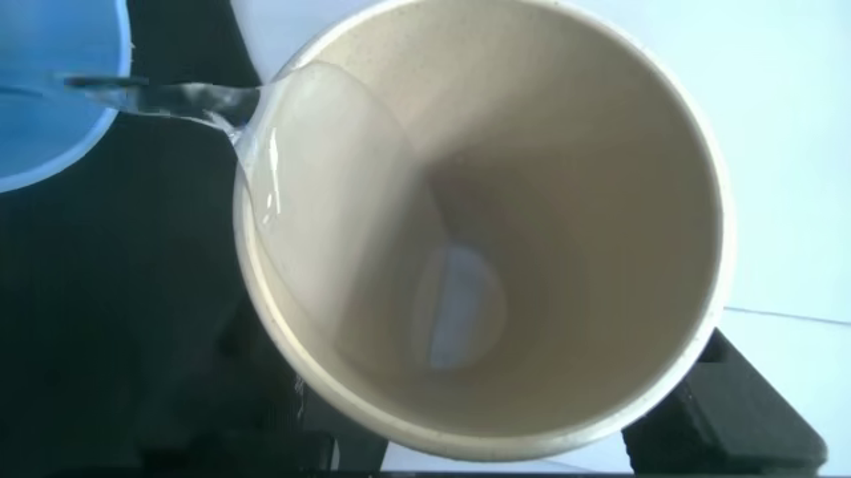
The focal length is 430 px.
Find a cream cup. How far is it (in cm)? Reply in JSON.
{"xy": [532, 199], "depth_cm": 11.9}
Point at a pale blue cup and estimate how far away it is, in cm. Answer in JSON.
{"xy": [47, 93], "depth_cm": 11.8}
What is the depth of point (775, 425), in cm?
6.6
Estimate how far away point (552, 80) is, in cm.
9.2
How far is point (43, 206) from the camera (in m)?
0.187
